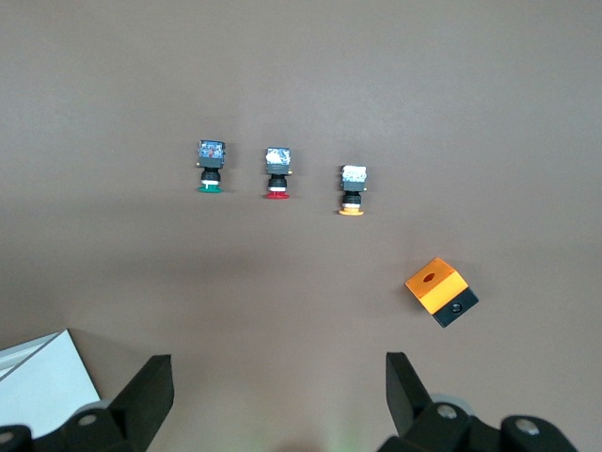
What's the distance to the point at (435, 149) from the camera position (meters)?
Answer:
0.578 metres from the camera.
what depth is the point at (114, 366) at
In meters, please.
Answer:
Roughly 0.642 metres.
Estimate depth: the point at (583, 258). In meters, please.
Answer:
Close to 0.621 metres.
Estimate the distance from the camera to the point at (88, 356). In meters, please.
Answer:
Around 0.636 metres.
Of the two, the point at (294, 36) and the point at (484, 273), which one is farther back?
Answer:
The point at (484, 273) is the farther one.
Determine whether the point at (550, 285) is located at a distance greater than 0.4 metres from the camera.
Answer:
Yep
